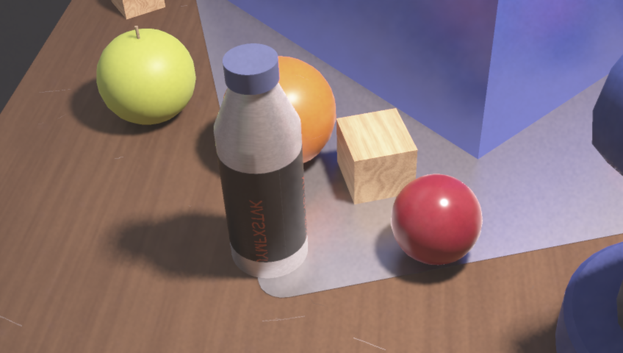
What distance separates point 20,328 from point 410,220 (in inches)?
9.68

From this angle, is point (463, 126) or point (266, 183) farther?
point (463, 126)

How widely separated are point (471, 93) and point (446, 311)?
0.527 ft

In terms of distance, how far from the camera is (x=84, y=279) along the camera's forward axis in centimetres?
53.1

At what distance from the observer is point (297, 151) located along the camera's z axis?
0.474 meters

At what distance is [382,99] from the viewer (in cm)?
66.0

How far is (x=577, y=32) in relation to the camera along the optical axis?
0.605 meters

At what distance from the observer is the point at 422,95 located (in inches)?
24.35

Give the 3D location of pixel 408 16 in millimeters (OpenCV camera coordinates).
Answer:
(69, -114, 589)

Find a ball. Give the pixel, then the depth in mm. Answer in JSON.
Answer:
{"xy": [436, 219], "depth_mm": 490}

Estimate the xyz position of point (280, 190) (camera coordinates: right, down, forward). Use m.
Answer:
(-0.018, 0.008, 0.478)

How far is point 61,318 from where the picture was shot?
0.507 meters

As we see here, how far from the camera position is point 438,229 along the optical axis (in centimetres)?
49.0

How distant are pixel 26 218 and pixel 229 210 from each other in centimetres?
16.8

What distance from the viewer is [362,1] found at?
624 millimetres

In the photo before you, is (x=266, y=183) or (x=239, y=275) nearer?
(x=266, y=183)

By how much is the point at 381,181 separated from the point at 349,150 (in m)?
0.032

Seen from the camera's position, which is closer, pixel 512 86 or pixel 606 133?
pixel 606 133
